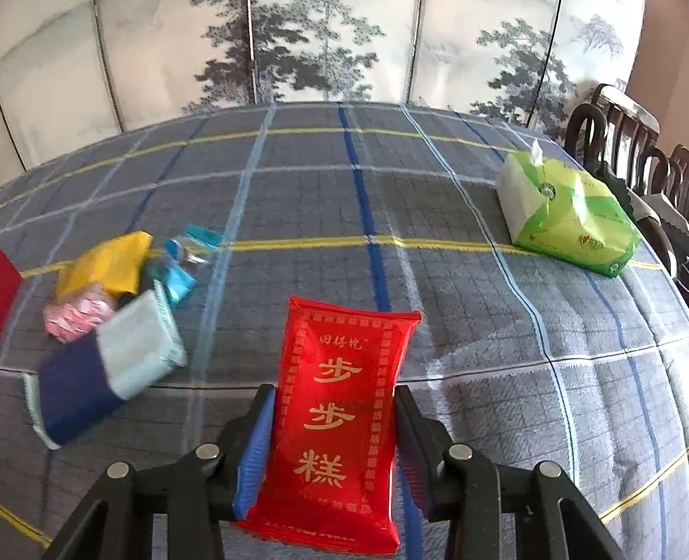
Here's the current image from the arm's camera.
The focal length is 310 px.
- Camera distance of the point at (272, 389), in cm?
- 10.9cm, roughly.
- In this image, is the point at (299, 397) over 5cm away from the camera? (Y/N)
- Y
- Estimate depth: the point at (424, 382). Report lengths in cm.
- 15.3cm, roughly.
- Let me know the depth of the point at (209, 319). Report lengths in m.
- I'd estimate 0.173m.
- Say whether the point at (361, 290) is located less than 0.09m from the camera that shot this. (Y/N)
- N
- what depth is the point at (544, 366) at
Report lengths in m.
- Roughly 0.160m from the viewpoint.
